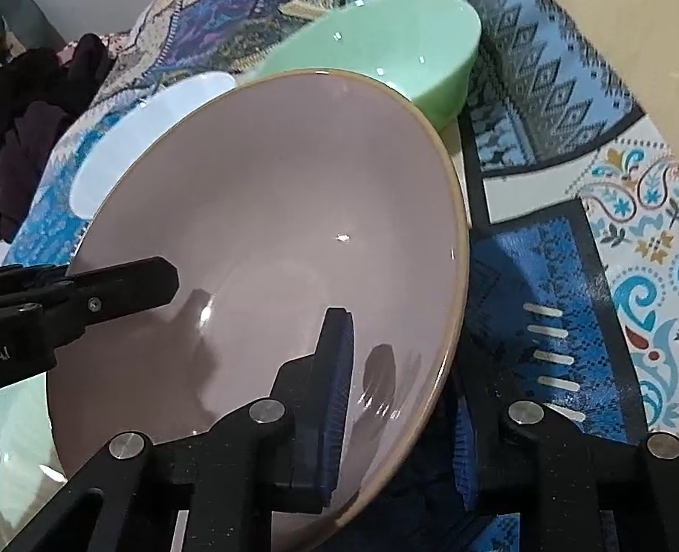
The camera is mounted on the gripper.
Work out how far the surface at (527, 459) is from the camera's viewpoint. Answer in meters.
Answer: ~0.066m.
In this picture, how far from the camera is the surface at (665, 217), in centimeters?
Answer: ~13.0cm.
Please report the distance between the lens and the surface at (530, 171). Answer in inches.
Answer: ~6.9in.
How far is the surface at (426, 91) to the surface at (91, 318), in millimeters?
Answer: ~155mm.
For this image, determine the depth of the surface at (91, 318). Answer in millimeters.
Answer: ~123mm.
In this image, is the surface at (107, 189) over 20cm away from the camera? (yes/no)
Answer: Yes.
